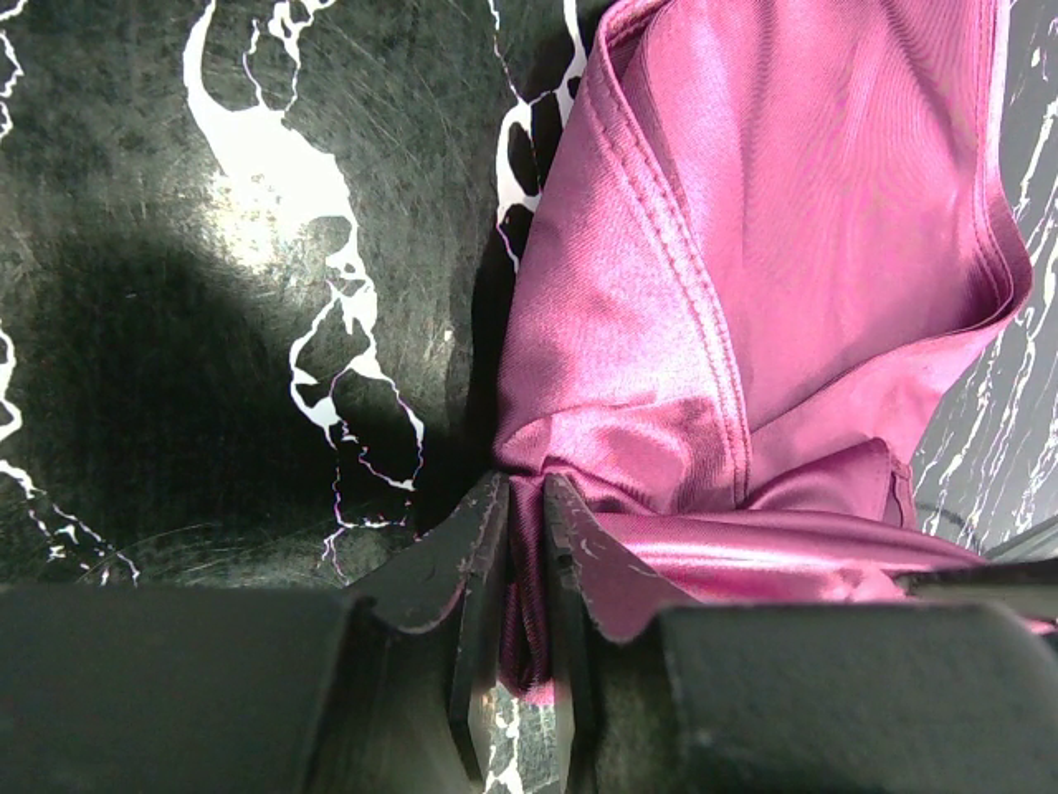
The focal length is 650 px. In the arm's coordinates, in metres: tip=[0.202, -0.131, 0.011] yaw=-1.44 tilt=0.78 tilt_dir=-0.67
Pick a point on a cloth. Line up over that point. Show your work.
Cloth: at (777, 255)
Where the gripper would land: (523, 486)
Error right in the picture ~ 0.094 m
Error up in the picture ~ 0.046 m
Picture right, in the arm's axes = (cos(yaw), sin(yaw)) = (cos(-1.44), sin(-1.44)) = (0.130, -0.991)
Picture up, in the arm's axes = (-sin(yaw), cos(yaw)) = (0.991, 0.130)
Move = error right * picture right + error up * picture up = 0.094 * (0.130, -0.991) + 0.046 * (0.991, 0.130) = (0.058, -0.087) m
New position = tip + move = (0.202, -0.131) + (0.058, -0.087) = (0.260, -0.218) m
Distance to move = sqrt(0.058**2 + (-0.087)**2) = 0.105 m
Lined up before moving (within 0.02 m)? 0.105 >= 0.02, so no
